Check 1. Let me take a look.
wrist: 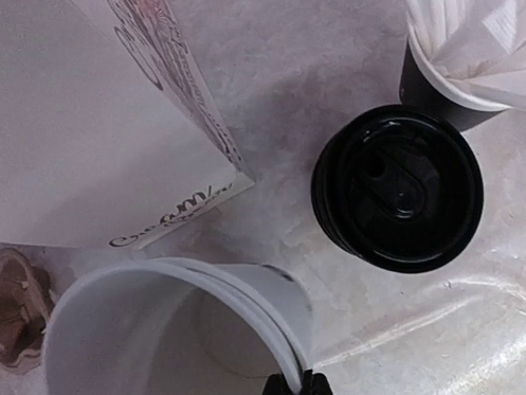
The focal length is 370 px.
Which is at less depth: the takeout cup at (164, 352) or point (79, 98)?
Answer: Point (79, 98)
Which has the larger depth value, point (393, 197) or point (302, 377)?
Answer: Point (393, 197)
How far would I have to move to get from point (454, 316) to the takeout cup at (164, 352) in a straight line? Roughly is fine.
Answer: Approx. 8 inches
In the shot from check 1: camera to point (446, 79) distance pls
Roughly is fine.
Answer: Approx. 6 inches
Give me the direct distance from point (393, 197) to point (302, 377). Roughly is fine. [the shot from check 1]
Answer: Approx. 5 inches
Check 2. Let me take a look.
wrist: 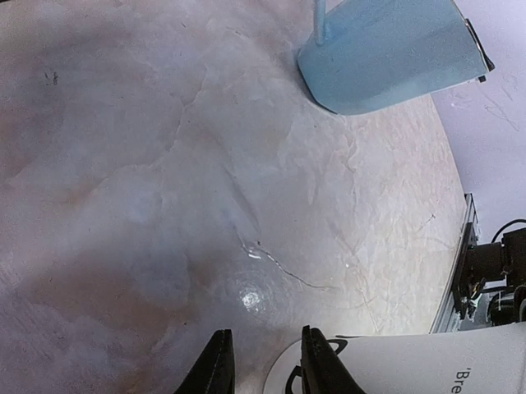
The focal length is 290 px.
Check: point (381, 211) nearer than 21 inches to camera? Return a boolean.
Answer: True
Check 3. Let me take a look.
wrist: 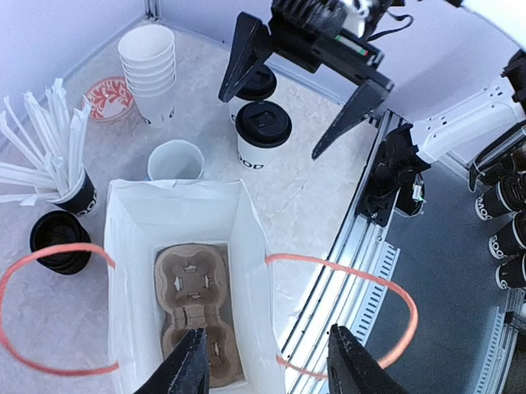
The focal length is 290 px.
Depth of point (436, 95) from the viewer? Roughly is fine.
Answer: Approx. 22 inches
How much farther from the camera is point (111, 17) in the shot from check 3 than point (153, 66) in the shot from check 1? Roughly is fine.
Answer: 18 inches
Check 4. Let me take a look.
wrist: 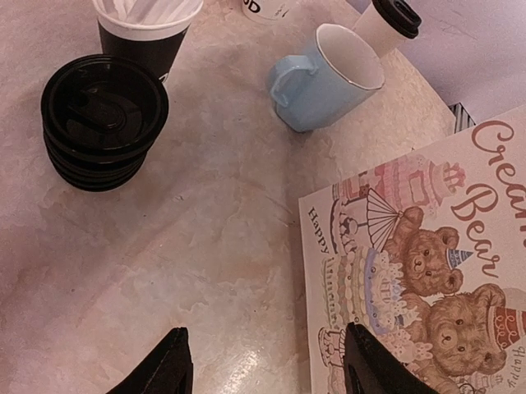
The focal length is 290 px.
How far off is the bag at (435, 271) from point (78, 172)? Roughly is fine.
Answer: Approx. 10 inches
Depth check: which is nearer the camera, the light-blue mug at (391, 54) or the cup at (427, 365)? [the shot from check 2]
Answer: The cup
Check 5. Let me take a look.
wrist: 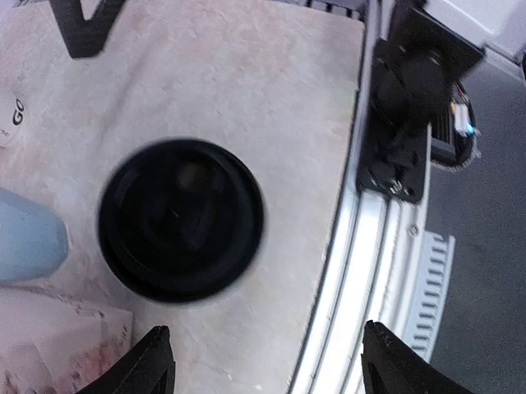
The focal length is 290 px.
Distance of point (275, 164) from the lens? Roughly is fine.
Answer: Approx. 11 inches
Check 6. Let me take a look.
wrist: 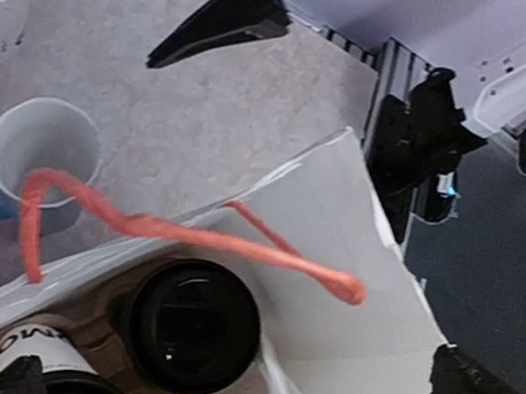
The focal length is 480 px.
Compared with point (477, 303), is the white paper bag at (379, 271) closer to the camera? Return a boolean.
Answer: True
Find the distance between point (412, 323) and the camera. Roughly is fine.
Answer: Approx. 8 inches
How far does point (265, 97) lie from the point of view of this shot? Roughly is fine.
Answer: Approx. 21 inches
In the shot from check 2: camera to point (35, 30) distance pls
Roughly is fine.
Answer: Approx. 3 inches
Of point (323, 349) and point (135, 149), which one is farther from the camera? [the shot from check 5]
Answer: Point (135, 149)
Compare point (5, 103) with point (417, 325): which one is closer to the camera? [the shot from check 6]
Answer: Point (417, 325)
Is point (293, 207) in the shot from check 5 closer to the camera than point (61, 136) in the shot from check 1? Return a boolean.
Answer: False
